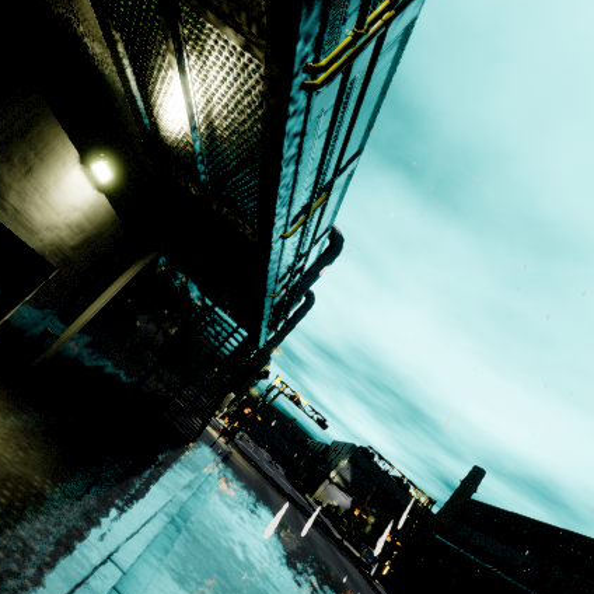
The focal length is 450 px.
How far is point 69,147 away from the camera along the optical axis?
20.4ft

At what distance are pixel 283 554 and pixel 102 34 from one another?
60.9ft

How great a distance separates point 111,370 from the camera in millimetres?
13727

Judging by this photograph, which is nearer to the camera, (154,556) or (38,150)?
(38,150)

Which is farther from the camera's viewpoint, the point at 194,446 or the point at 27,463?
the point at 194,446

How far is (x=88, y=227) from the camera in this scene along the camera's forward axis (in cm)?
783

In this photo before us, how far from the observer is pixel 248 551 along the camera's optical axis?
13690 mm

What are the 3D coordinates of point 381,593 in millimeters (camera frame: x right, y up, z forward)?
(6319, -22343, 33031)

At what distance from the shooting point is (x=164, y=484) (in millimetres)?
11583

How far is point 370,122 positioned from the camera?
19.0 m

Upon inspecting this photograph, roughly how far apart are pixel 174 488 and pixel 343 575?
20581 millimetres

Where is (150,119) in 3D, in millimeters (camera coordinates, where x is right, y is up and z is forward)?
(-2237, 2675, 6828)

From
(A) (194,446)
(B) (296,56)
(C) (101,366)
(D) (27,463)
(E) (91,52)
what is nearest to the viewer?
(B) (296,56)

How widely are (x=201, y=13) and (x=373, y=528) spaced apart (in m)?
67.9

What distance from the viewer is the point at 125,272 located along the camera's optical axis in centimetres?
1006

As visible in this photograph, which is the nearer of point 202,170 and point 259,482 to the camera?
point 202,170

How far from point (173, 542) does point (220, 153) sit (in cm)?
778

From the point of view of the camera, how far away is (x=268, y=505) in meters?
28.1

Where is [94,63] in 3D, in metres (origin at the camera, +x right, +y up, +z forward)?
(-2.56, 2.93, 5.67)

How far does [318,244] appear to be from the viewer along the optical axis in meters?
29.0

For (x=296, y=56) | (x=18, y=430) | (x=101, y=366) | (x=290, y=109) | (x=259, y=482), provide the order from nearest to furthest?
(x=296, y=56)
(x=290, y=109)
(x=18, y=430)
(x=101, y=366)
(x=259, y=482)

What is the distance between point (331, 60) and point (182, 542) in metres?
9.95

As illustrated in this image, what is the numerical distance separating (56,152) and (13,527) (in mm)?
4800
